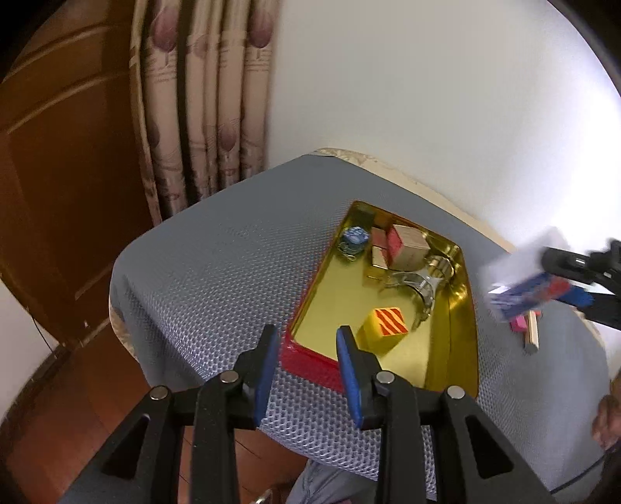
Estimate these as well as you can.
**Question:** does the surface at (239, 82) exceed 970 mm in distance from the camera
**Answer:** nope

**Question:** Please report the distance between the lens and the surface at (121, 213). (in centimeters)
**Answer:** approx. 57 cm

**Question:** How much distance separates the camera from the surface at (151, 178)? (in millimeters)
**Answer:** approx. 475 mm

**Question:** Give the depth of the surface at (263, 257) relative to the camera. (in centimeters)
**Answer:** approx. 28 cm

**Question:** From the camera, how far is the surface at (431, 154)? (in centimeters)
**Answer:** approx. 47 cm

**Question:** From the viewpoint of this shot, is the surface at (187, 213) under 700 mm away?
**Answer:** yep

